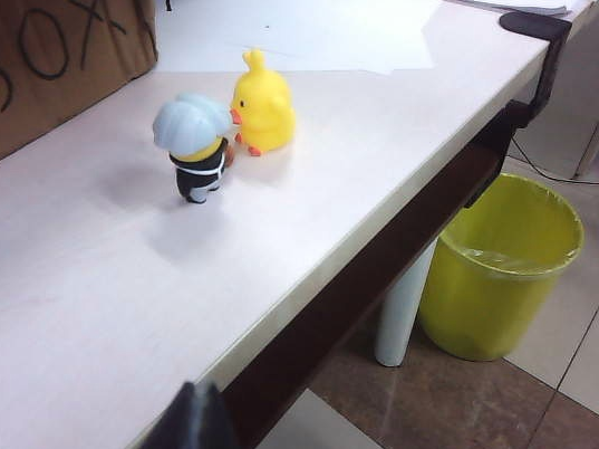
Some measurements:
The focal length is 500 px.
For the next grasp on the paper box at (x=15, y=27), shift left or shift right?
(A) left
(B) right
A
If the hand keeps moving straight where it points, how far until the fingertips are level with the paper box?
(A) 42.6 cm
(B) 25.0 cm
B
Say whether I should move up or down, in my camera's view, to point at the paper box.
(A) down
(B) up
B
